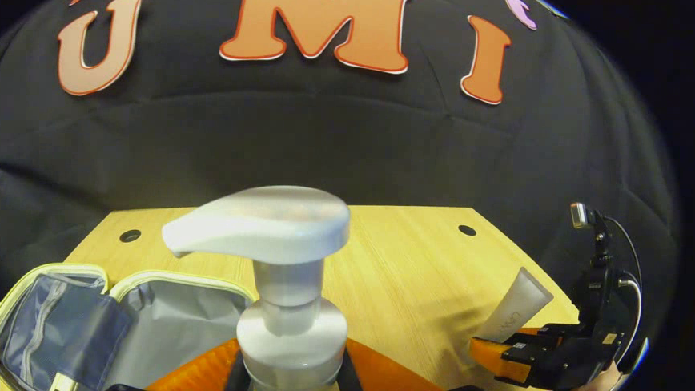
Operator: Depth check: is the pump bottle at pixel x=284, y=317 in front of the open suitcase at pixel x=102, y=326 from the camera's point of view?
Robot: Yes
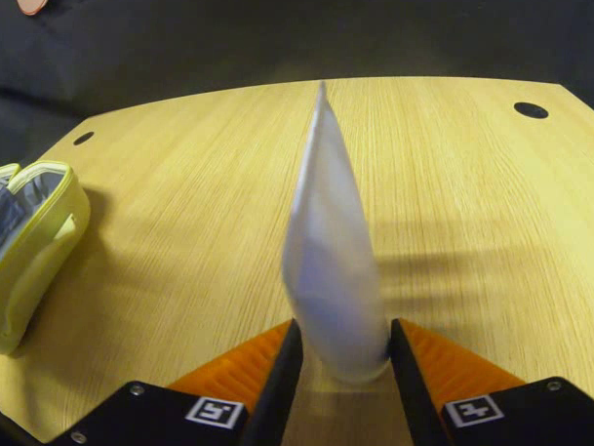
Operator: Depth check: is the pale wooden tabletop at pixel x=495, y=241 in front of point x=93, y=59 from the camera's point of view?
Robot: Yes
